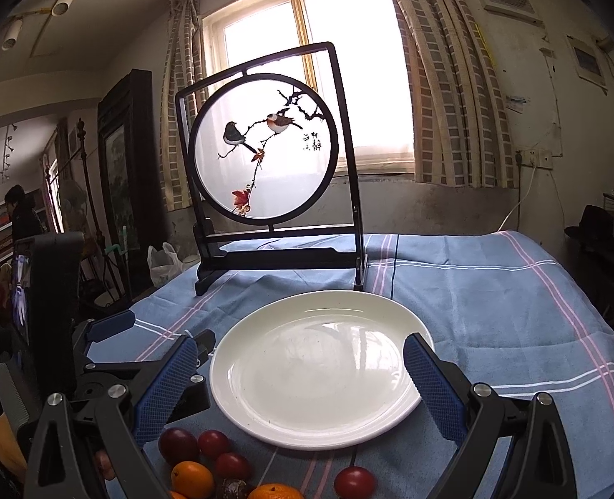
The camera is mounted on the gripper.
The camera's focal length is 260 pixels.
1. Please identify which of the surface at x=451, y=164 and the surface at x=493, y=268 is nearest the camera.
the surface at x=493, y=268
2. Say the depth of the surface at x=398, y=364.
10.1 inches
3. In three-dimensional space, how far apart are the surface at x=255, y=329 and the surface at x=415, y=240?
17.8 inches
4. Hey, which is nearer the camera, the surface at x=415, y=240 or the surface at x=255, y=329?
the surface at x=255, y=329
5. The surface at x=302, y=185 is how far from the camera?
18.2 inches
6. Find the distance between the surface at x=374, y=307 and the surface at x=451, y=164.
27.8 inches
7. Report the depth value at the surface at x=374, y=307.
13.6 inches
